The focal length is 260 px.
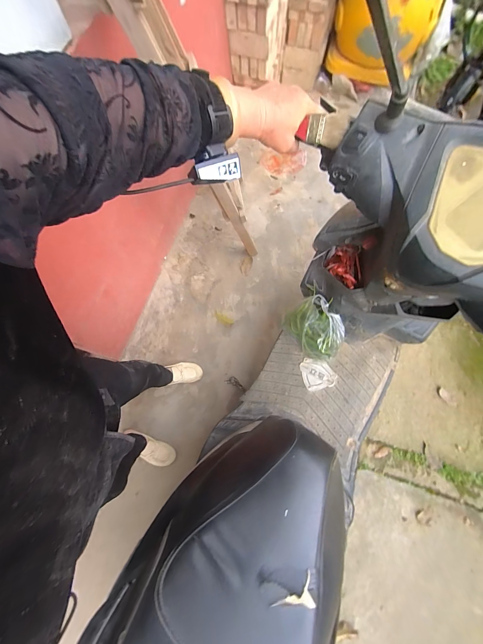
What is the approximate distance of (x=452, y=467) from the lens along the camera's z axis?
1.306 m

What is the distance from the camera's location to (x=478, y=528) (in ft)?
4.070

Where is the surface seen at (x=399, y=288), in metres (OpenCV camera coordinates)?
(0.278, -0.059, 0.463)

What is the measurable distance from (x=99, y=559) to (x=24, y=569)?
1.229 metres

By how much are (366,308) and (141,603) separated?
2.724ft

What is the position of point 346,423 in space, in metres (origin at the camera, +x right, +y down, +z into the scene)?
(0.375, 0.364, 0.946)

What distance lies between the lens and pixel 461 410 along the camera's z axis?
1.371 meters

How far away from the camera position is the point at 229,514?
51.6 cm

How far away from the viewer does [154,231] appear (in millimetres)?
1353

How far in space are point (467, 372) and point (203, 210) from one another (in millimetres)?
1811

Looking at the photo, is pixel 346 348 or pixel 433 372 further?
pixel 433 372

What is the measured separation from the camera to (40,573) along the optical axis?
0.640ft

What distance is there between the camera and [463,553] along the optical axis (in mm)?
1215

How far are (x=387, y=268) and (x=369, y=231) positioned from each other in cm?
14.0

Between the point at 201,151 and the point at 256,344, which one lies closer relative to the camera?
the point at 201,151

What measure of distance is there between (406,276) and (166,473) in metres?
1.269

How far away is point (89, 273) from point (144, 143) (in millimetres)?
874

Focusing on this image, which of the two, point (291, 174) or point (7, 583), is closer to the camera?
point (7, 583)

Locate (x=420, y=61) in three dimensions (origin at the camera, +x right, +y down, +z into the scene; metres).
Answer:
(1.275, -1.857, 1.880)

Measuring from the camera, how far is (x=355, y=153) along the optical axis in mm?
368

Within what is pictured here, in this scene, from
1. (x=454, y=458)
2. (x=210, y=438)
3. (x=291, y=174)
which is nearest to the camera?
(x=210, y=438)

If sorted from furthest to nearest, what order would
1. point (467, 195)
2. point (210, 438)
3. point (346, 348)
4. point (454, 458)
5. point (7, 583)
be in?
point (454, 458)
point (346, 348)
point (210, 438)
point (467, 195)
point (7, 583)

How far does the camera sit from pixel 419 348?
143.8cm
